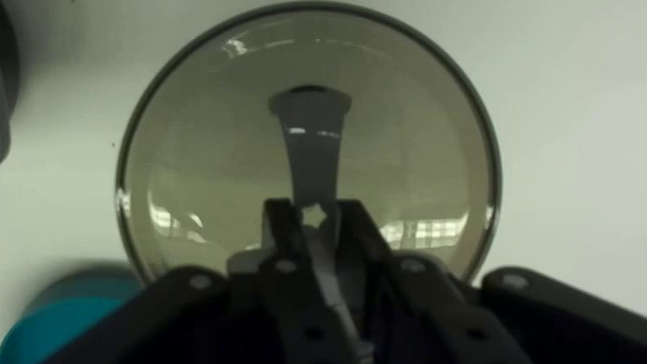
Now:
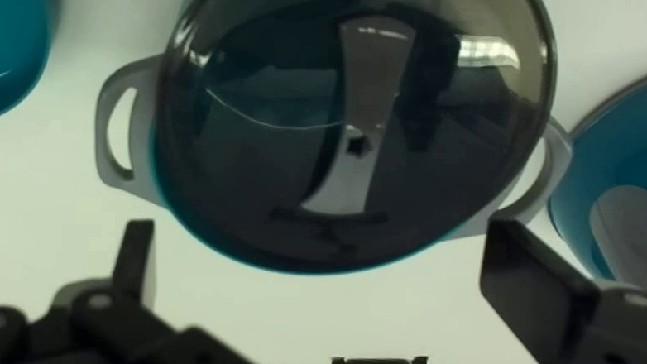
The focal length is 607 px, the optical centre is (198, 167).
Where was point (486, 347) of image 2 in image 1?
out of view
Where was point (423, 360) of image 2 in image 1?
out of view
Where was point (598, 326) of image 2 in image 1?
on the gripper
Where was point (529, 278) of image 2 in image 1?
on the gripper
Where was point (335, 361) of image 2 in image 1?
out of view
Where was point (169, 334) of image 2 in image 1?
on the gripper
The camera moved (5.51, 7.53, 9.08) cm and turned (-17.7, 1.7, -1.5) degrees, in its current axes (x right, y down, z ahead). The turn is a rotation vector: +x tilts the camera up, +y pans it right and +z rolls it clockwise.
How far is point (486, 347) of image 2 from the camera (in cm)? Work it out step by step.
In image 1: out of view, so can't triangulate
Depth by eye ≈ 40.5 cm
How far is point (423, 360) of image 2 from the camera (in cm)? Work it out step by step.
In image 1: out of view, so can't triangulate
Depth by eye ≈ 41.7 cm
